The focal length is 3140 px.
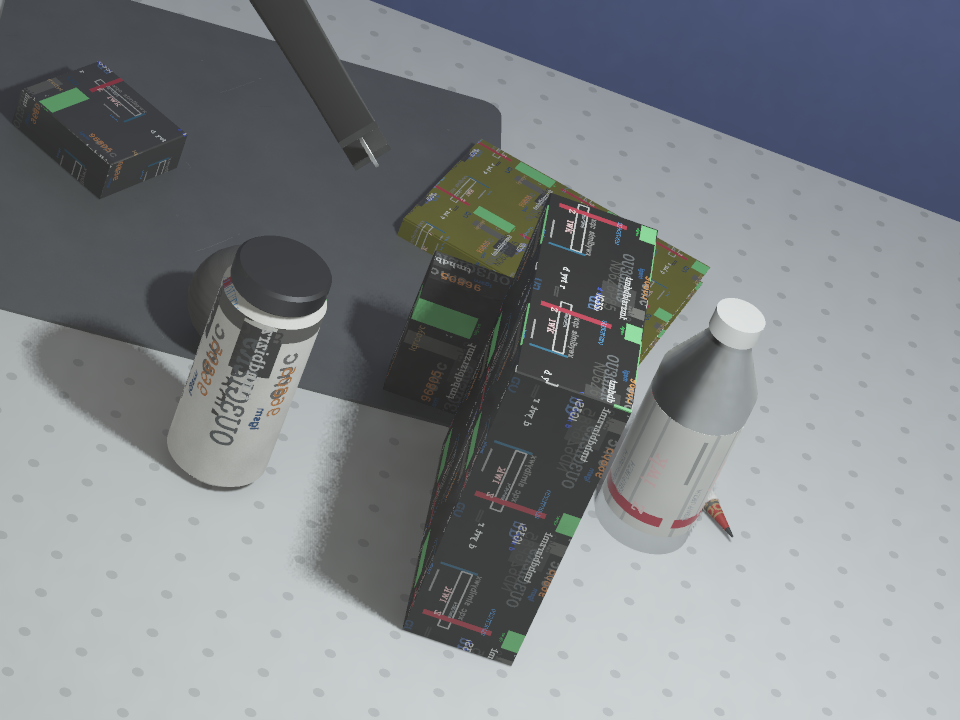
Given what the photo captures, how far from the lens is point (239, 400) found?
1763 mm

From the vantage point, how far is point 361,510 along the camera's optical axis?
183.6 centimetres

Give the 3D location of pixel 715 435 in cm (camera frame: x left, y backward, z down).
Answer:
(-13.7, -183.0, 4.4)

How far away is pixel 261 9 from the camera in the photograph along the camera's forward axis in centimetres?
150.2

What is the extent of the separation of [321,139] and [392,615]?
435mm

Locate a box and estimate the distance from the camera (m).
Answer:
[533, 429], 1.672 m

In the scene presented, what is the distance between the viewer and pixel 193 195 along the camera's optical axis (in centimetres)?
200.6

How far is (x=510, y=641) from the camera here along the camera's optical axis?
176.6cm

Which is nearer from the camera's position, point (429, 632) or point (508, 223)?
point (429, 632)

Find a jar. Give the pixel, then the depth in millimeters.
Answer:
(249, 361), 1745 millimeters

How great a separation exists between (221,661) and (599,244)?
1.026 ft

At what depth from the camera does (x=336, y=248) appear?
2.012 meters

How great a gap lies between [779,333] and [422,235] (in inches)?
10.02

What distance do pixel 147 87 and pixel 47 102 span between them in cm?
11.1

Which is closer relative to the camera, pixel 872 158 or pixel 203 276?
pixel 203 276

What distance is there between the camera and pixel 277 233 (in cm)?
200.4

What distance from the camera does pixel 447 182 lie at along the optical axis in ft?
6.822

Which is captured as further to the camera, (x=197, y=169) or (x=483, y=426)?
(x=197, y=169)

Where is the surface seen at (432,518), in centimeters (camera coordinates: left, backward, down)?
(2.7, -181.4, 9.1)
